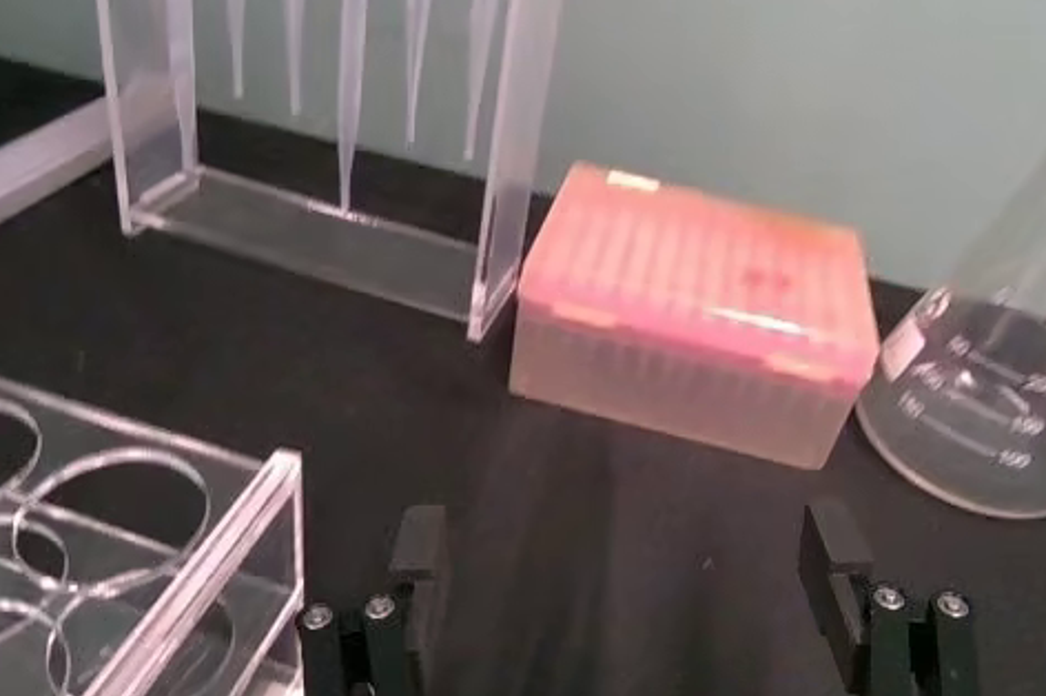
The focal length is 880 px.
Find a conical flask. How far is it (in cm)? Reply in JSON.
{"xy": [1027, 357], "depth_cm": 26.9}
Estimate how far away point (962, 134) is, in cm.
49.4
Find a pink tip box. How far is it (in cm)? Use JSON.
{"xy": [699, 306], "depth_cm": 28.4}
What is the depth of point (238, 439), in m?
0.27
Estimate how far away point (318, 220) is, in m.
0.37
